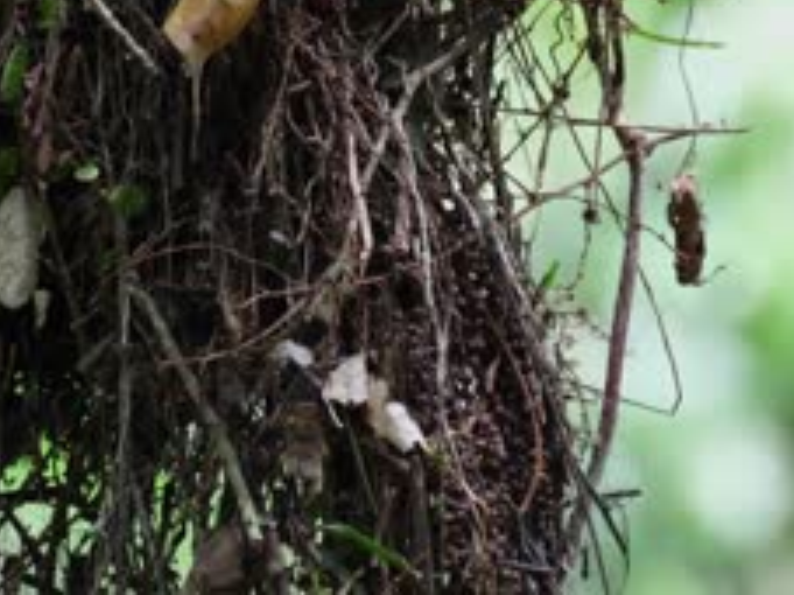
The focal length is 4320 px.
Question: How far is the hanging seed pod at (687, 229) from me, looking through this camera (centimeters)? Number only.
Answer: 137

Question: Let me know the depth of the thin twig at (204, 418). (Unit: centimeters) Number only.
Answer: 128

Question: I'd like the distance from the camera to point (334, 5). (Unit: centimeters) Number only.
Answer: 132

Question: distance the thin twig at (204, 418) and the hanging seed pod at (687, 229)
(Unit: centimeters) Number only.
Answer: 18

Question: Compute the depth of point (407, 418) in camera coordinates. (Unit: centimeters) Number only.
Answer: 129

